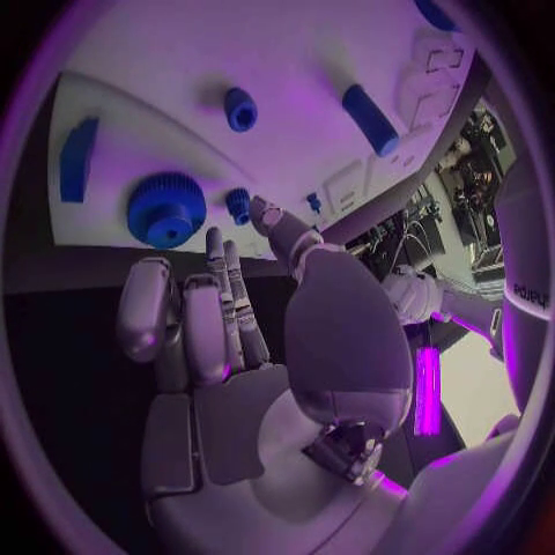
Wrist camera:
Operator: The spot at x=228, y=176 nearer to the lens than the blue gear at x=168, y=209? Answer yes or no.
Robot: No.
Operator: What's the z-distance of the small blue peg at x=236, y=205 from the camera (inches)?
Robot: 4.9
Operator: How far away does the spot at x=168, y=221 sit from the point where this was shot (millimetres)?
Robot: 87
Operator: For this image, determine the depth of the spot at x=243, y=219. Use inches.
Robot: 5.2
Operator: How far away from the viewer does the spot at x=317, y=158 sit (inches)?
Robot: 5.0
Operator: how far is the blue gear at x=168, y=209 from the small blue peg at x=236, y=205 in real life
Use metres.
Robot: 0.055
